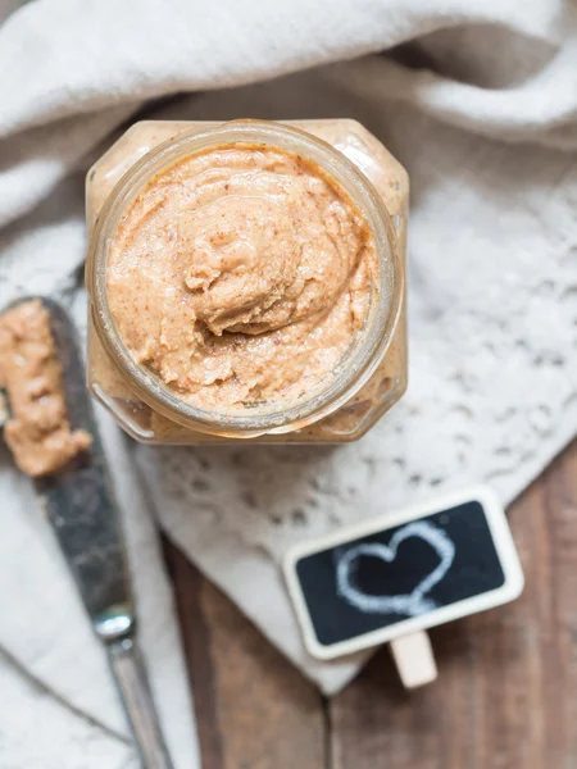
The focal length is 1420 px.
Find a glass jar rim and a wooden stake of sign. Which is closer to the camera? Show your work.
Glass jar rim: at (351, 359), depth ≈ 30.5 cm
Wooden stake of sign: at (414, 659), depth ≈ 36.7 cm
Comparison: 30.5 < 36.7
Answer: glass jar rim
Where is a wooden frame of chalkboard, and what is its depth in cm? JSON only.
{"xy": [430, 613], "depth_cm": 36.9}
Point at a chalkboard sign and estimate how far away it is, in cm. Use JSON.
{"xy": [403, 573], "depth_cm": 37.0}
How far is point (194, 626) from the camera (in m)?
0.395
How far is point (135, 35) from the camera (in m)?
0.344
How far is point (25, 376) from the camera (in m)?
0.354
